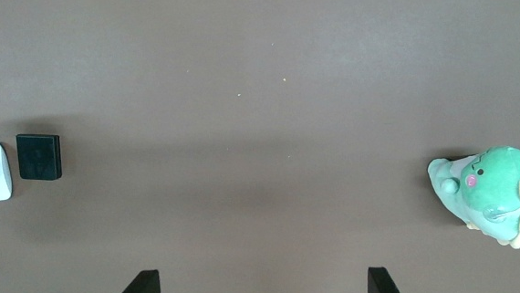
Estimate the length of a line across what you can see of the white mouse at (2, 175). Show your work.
Real size: about 9.9 cm
Endpoints: (2, 148), (2, 200)
Size in the image = 200 - 148 = 52 px
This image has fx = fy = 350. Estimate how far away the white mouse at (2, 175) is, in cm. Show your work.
Depth = focal length * real size / size in the image = 350 * 9.9 / 52 = 66.6 cm
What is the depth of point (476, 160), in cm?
47.8
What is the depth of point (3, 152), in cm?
64.4
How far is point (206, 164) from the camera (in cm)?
63.8
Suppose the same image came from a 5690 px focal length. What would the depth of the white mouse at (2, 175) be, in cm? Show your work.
Depth = focal length * real size / size in the image = 5690 * 9.9 / 52 = 1083.3 cm
